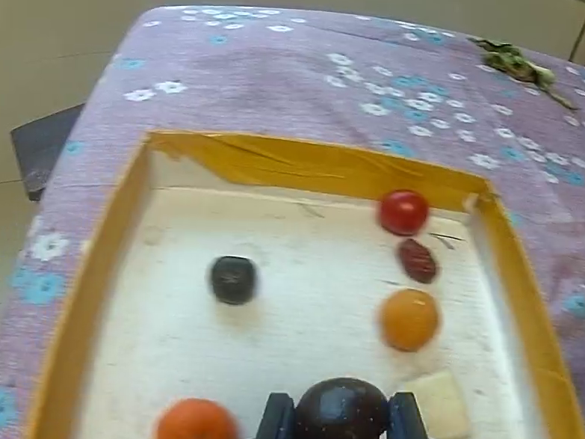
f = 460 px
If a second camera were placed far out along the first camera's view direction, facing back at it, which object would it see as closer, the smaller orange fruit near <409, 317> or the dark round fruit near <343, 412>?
The smaller orange fruit
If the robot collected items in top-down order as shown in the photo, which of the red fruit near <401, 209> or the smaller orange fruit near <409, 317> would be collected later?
The smaller orange fruit
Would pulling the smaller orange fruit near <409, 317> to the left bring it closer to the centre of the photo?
Yes
